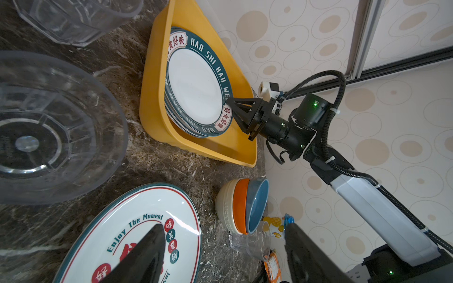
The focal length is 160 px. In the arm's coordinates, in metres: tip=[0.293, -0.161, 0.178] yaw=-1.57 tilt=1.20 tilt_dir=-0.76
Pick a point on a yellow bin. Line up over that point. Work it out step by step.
Yellow bin: at (230, 147)
Where the gripper would land: (100, 215)
Error right in the picture ≈ 0.326 m
Error up in the picture ≈ 0.135 m
Picture right, in the arm's axes = (cos(yaw), sin(yaw)) = (cos(-1.57), sin(-1.57)) = (0.001, -1.000)
Picture up, in the arm's axes = (-sin(yaw), cos(yaw)) = (1.000, 0.001)
Move = error right × picture right + error up × picture up = 0.326 × (0.001, -1.000) + 0.135 × (1.000, 0.001) = (0.135, -0.326) m
Goal = tip + move = (0.293, -0.161) + (0.135, -0.326) = (0.428, -0.487) m
Distance to move = √(0.135² + (-0.326)²) = 0.353 m
Lined up before the move (within 0.02 m)? 0.353 ≥ 0.02, so no
